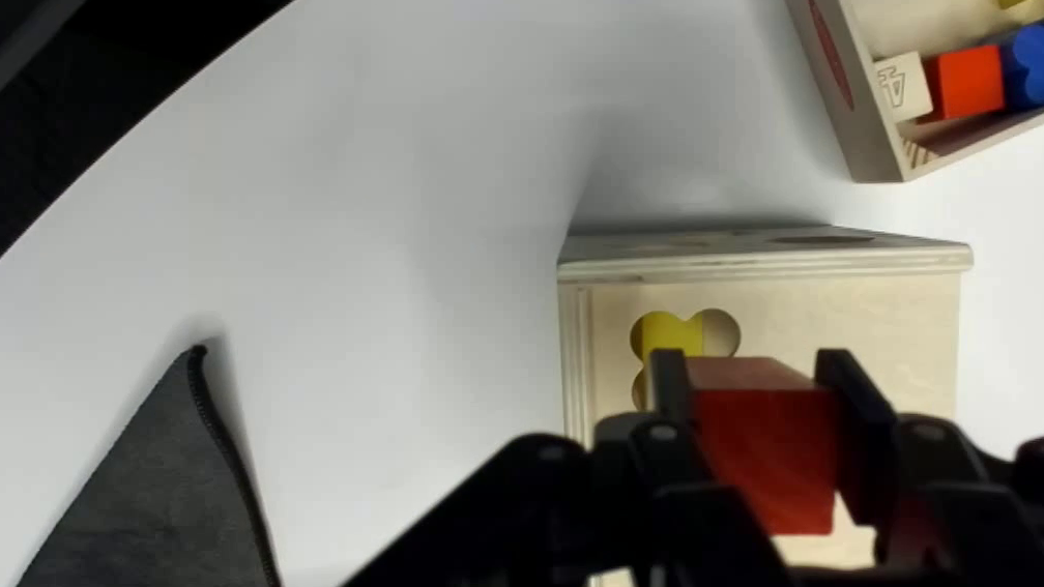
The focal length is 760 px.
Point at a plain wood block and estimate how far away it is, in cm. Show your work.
Position in the image: (899, 74)
Edges: (896, 57), (913, 118)
Size in the image = √((913 - 896)² + (118 - 57)²) = 63 px
Actual size ≈ 2.9 cm
Distance = focal length × actual size / size in the image = 760 × 2.9 / 63 = 35.0 cm
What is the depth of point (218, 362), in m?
0.387
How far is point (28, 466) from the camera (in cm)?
39.0
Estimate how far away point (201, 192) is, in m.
0.373
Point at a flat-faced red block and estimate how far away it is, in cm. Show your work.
Position in the image: (963, 74)
Edges: (930, 88), (1003, 77)
Size in the image = √((1003 - 930)² + (88 - 77)²) = 74 px
Actual size ≈ 3.3 cm
Distance = focal length × actual size / size in the image = 760 × 3.3 / 74 = 33.9 cm
